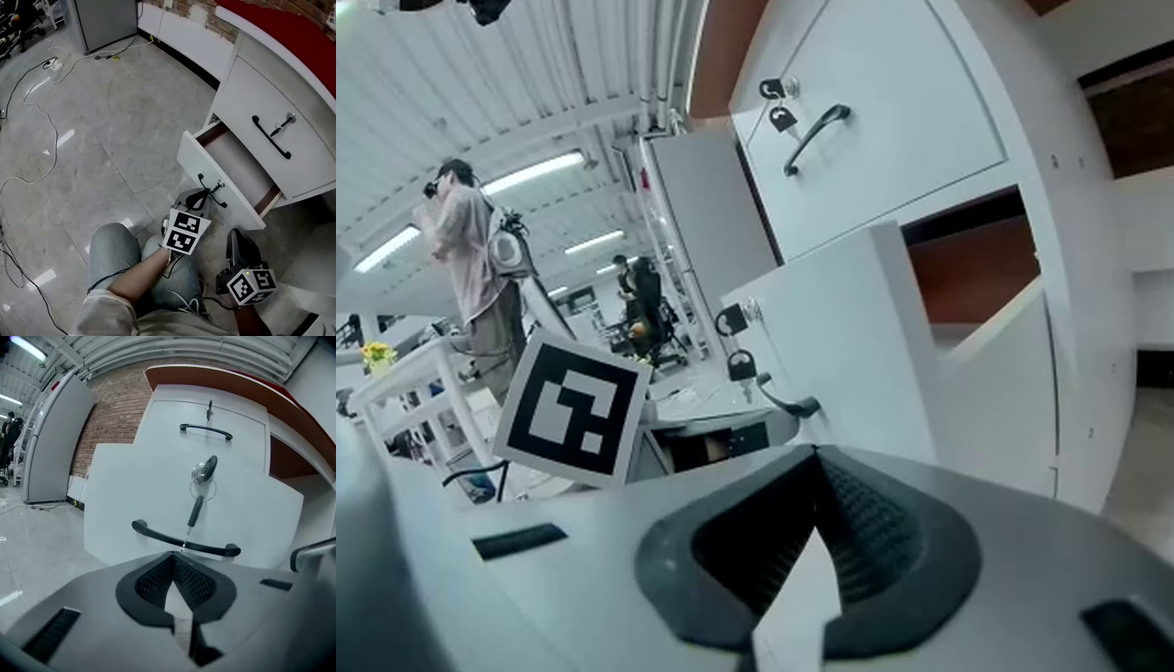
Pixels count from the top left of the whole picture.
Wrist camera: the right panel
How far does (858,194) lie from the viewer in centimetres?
20.1

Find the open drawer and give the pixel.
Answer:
(854, 333)

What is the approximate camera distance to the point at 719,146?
1.540 m

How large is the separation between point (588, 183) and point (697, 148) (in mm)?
3262

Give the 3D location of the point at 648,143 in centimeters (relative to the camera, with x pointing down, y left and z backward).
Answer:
(-108.8, 66.3, -143.8)

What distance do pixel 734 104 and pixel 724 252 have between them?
4.233 feet

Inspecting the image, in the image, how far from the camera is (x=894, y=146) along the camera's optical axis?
14.9 cm

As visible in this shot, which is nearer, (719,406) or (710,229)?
(719,406)

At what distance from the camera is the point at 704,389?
175.3 cm

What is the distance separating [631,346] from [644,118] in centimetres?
229.4

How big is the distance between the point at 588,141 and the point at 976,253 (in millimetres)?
4034

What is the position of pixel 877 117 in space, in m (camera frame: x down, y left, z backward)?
(-0.150, -0.078, -0.150)

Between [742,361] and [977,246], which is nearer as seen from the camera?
[742,361]

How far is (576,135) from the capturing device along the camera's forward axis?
260.4cm

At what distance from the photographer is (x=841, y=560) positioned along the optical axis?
85mm

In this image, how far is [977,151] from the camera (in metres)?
0.101

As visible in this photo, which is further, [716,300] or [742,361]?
[716,300]

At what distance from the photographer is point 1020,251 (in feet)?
0.712
